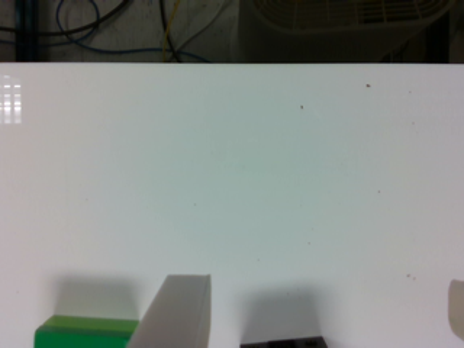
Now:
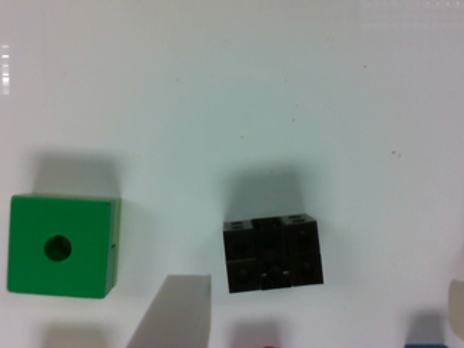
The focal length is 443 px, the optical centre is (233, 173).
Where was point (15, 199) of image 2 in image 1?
[38, 333]
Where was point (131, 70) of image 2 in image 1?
[150, 196]
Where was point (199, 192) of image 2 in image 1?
[216, 314]
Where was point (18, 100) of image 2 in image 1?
[40, 226]
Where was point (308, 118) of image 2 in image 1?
[323, 241]
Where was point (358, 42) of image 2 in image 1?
[372, 168]
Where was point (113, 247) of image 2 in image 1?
out of view
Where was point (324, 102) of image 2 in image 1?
[338, 225]
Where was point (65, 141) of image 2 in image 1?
[86, 265]
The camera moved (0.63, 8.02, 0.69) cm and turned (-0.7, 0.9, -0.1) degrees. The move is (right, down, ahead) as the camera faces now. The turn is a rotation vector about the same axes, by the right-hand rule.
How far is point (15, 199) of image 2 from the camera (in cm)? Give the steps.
In image 1: (38, 333)
Lens distortion: small
Corrected for the turn = (38, 333) rotated by (0.7, -0.9, 0.1) degrees = (30, 328)
Shift in y = 328 − 199 = 129 px
Pixels from centre = 328 − 173 = 155 px
Depth = (focal length × move down − pixels from centre × move ahead) / shift = (443 × 8.02 − 155 × 0.69) / 129 = (3552.86 − 106.95) / 129 = 3445.91 / 129 = 26.7 cm
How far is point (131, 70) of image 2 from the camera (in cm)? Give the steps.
In image 1: (150, 196)
Lens distortion: small
Corrected for the turn = (150, 196) rotated by (0.7, -0.9, 0.1) degrees = (143, 190)
Shift in y = 190 − 70 = 120 px
Pixels from centre = 190 − 173 = 17 px
Depth = (focal length × move down − pixels from centre × move ahead) / shift = (443 × 8.02 − 17 × 0.69) / 120 = (3552.86 − 11.73) / 120 = 3541.13 / 120 = 29.5 cm
